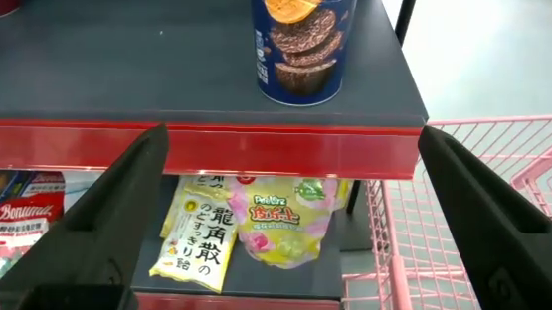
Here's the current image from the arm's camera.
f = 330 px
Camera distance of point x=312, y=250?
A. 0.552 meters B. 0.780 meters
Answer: A. 0.552 meters
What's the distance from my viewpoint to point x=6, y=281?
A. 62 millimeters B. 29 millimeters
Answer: A. 62 millimeters
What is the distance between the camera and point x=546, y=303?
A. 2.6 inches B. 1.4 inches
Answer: A. 2.6 inches
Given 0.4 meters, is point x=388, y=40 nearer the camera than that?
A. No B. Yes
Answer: B. Yes
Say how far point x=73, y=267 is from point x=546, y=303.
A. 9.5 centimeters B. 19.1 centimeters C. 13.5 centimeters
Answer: A. 9.5 centimeters
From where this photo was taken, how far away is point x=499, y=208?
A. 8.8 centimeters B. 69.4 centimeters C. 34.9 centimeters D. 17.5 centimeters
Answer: A. 8.8 centimeters
